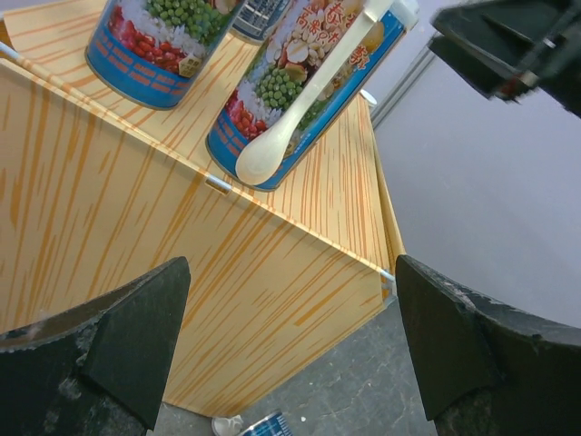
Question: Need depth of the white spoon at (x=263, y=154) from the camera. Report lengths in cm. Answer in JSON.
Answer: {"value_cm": 21.2}

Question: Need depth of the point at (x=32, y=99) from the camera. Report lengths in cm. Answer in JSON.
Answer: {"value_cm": 18.7}

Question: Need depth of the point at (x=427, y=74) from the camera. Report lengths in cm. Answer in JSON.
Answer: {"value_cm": 90.8}

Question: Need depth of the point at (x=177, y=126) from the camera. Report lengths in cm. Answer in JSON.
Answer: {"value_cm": 23.7}

